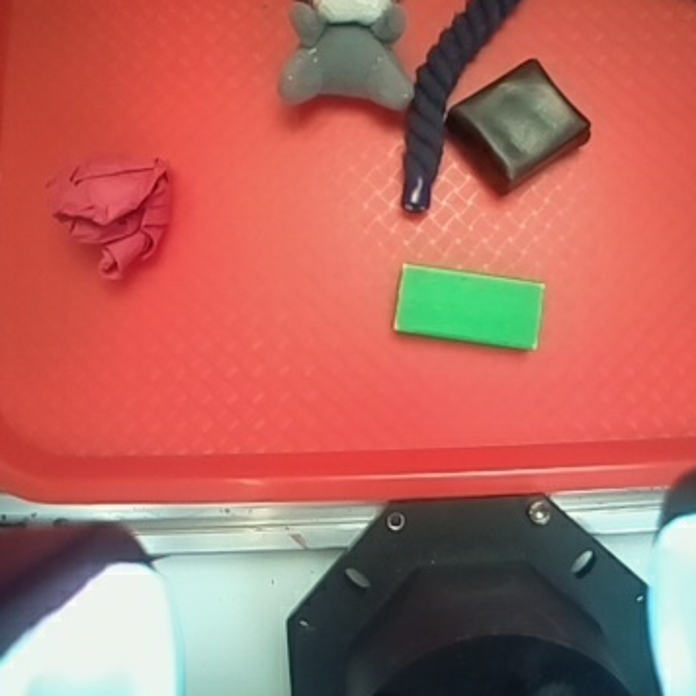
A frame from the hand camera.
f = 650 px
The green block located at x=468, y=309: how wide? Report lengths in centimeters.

3.4

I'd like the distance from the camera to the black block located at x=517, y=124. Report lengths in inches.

12.0

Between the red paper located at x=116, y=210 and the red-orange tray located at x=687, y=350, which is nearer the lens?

red paper

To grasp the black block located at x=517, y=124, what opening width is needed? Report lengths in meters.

0.047

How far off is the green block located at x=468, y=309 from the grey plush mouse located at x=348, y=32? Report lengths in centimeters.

14.1

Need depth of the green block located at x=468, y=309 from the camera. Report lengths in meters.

0.305

